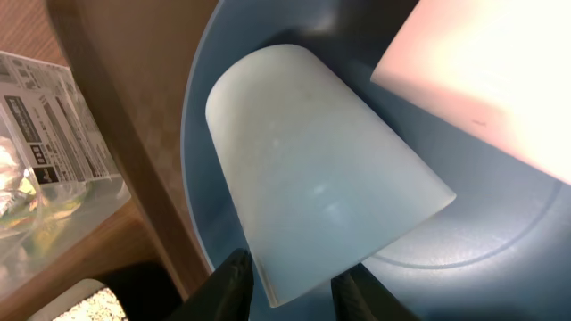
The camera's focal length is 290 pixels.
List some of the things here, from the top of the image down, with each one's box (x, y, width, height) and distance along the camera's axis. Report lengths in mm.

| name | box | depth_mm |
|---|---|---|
| blue plate | [181, 0, 390, 321] | 133 |
| clear plastic package | [0, 52, 130, 248] | 157 |

